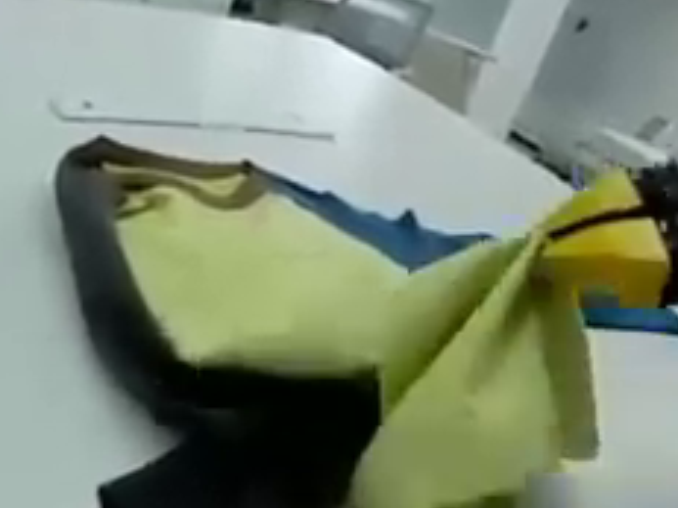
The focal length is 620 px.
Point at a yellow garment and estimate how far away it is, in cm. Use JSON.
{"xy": [476, 353], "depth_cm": 19.4}
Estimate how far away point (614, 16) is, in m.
4.45
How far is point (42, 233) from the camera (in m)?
0.32
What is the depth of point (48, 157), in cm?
39.7
